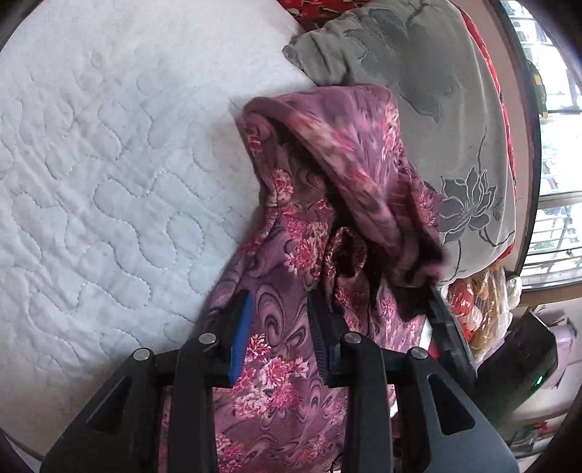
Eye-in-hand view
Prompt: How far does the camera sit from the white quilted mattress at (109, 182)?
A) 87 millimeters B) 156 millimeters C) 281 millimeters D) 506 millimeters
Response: A)

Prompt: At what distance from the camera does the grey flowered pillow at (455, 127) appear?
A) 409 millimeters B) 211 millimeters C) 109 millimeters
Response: B)

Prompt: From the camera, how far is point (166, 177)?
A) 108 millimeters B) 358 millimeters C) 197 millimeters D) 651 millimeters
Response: A)

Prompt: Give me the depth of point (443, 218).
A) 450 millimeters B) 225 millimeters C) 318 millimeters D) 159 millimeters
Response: C)

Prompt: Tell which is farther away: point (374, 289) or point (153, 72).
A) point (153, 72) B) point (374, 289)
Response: B)

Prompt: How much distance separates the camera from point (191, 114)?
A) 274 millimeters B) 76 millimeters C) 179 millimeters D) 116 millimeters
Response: D)

